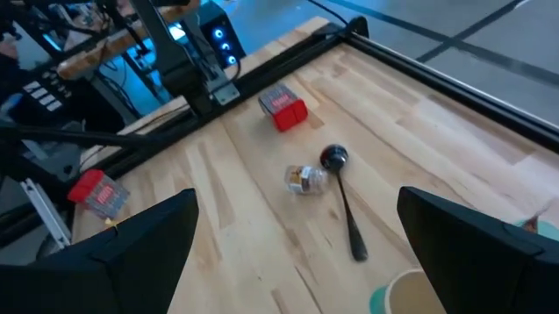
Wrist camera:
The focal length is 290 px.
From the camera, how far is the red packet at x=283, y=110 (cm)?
53 centimetres
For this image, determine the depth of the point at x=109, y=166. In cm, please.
65 centimetres
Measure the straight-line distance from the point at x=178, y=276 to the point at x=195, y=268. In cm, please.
38 centimetres
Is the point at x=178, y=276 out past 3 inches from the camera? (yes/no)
yes
